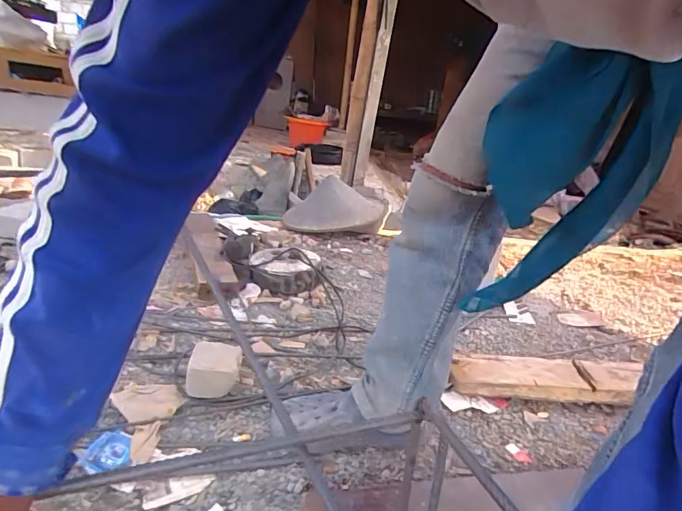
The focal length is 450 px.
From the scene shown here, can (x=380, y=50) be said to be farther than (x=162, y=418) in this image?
Yes

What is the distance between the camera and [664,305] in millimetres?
1473

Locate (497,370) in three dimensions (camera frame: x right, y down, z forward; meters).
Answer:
(0.321, 0.236, 0.918)

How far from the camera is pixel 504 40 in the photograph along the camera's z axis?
50.0cm

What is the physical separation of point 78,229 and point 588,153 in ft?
1.532

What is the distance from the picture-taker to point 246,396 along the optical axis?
0.829 m

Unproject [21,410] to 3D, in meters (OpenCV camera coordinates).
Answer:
(-0.183, 0.089, 0.257)

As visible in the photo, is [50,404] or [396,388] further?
[396,388]

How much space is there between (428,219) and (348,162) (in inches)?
59.33

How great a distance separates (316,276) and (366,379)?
1.688ft

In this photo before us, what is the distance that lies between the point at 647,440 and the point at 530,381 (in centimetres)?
78.1

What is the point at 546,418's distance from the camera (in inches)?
34.11

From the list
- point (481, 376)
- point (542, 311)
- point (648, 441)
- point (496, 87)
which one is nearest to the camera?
point (648, 441)

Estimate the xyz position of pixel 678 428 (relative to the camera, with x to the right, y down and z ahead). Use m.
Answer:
(0.125, 0.064, 0.166)

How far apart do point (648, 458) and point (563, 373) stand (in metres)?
0.850

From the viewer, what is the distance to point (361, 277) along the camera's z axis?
1.412 meters

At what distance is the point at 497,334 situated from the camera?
3.815 ft

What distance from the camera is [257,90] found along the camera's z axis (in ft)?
0.983

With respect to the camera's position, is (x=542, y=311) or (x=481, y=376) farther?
(x=542, y=311)

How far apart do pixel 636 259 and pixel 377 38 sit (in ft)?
4.796

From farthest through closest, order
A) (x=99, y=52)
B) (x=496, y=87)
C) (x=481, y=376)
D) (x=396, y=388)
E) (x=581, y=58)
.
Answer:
(x=481, y=376), (x=396, y=388), (x=496, y=87), (x=581, y=58), (x=99, y=52)

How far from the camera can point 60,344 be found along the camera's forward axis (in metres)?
0.269

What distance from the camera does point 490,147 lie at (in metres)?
0.502
